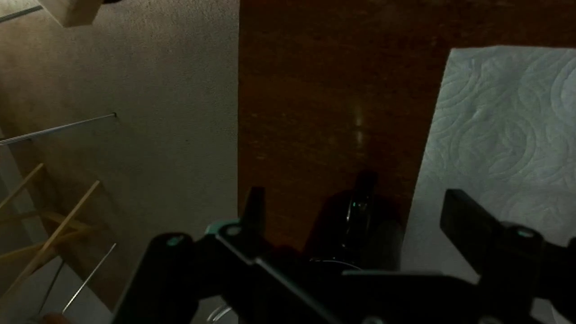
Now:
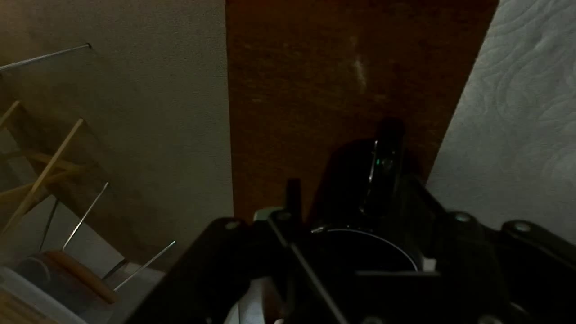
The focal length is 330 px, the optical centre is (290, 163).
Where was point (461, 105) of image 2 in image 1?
[424, 161]
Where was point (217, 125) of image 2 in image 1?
[226, 187]
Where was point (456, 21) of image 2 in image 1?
[411, 97]
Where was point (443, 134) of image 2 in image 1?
[414, 185]
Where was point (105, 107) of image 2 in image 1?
[122, 169]
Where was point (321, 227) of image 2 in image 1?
[311, 259]
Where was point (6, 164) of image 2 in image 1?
[20, 223]
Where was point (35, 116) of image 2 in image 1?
[55, 178]
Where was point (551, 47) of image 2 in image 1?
[485, 117]
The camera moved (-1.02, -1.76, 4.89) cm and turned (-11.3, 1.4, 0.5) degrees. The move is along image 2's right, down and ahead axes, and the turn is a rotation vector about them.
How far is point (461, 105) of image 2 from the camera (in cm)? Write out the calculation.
Match in image 1: (424, 161)
Lens distortion: small
With the camera's turn undone = (424, 161) rotated by (11.3, -1.4, -0.5) degrees = (417, 94)
Shift in x = 417 − 461 = -44 px
Pixels from centre = 417 − 290 = 127 px
Depth = (focal length × move right − pixels from centre × move ahead) ÷ shift = (330 × (-1.02) − 127 × 4.89) ÷ (-44) = (-336.6 − 621.03) ÷ (-44) = -957.63 ÷ (-44) = 21.8 cm
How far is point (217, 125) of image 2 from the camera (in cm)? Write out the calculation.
Match in image 1: (226, 187)
Lens distortion: small
With the camera's turn undone = (226, 187) rotated by (11.3, -1.4, -0.5) degrees = (217, 122)
Shift in y = 122 − 125 = -3 px, too small to triangulate
Depth by eye ≈ 133.6 cm
